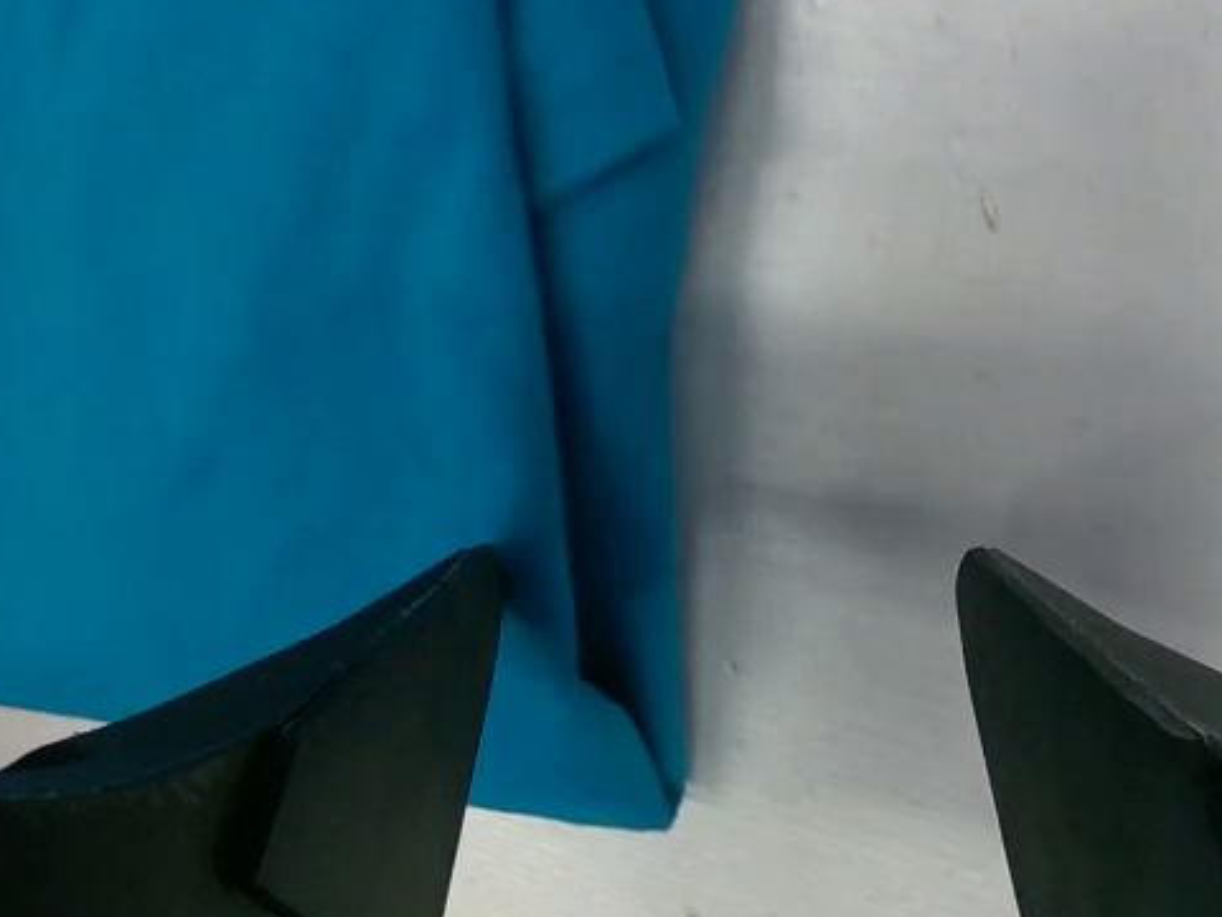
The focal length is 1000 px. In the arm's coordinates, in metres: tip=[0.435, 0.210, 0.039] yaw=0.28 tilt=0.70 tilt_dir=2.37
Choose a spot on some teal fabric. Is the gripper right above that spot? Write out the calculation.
Teal fabric: pixel (301, 130)
Spot straight below the gripper: (790, 514)
Gap right in the image ≈ -0.066 m
Gap up in the image ≈ 0.064 m
Image right, in the arm's axes = (cos(yaw), sin(yaw)) = (cos(0.28), sin(0.28)) = (0.961, 0.276)
Image up, in the arm's axes = (-sin(yaw), cos(yaw)) = (-0.276, 0.961)
Move = gap right * image right + gap up * image up = -0.066 * (0.961, 0.276) + 0.064 * (-0.276, 0.961) = (-0.081, 0.043) m
Target = tip + move = (0.435, 0.210) + (-0.081, 0.043) = (0.354, 0.253) m
Distance to move = sqrt((-0.081)^2 + 0.043^2) = 0.092 m
Lined up (within 0.02 m)? 0.092 >= 0.02, so no
